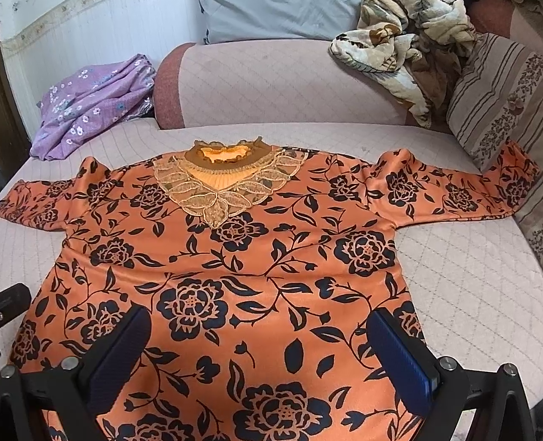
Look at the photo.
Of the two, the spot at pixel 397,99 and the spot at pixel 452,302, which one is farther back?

spot at pixel 397,99

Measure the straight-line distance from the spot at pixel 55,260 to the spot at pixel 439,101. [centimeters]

94.6

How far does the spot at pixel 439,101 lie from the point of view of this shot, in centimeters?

57.2

